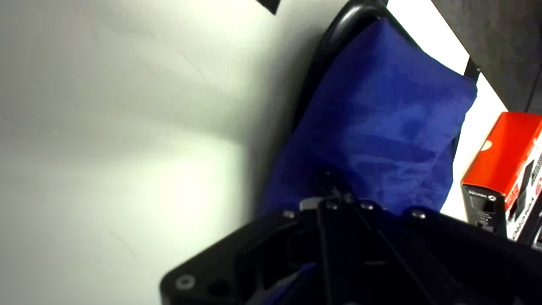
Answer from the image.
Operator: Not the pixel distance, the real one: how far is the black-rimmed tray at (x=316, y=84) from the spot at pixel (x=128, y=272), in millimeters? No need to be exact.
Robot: 157 millimeters
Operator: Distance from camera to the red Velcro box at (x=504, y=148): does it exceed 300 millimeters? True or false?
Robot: True
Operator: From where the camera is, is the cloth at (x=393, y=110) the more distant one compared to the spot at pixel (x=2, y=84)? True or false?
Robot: True
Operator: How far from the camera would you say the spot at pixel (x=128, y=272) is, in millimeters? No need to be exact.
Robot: 174 millimeters
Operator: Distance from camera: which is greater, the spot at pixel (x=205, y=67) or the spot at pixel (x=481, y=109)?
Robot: The spot at pixel (x=481, y=109)
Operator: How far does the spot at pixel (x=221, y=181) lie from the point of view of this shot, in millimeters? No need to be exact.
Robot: 199 millimeters
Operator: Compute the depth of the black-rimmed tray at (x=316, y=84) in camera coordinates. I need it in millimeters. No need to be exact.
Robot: 199 millimeters
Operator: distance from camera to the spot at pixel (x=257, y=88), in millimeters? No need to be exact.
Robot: 200 millimeters
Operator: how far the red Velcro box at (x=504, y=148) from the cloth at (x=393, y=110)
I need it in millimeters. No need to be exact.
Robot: 384 millimeters
